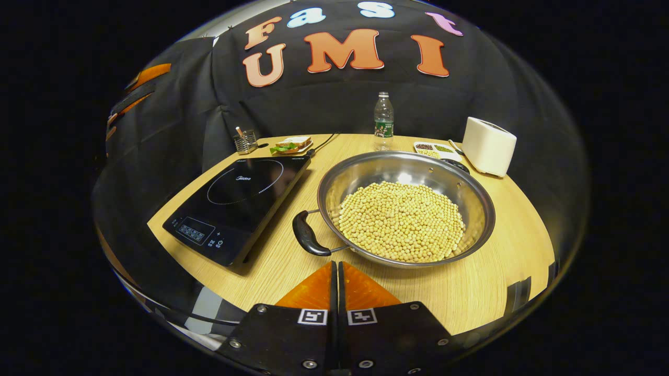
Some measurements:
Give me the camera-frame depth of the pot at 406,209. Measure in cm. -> It's about 26.5 centimetres away.
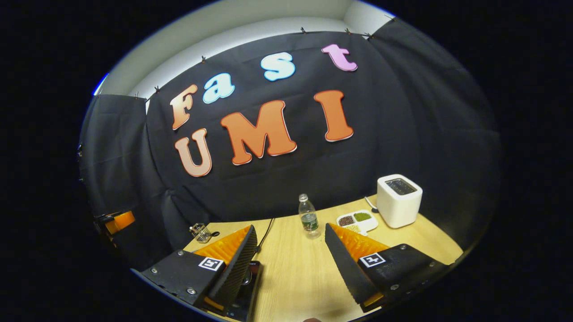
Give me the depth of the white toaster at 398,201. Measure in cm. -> It's about 33.1 centimetres away.
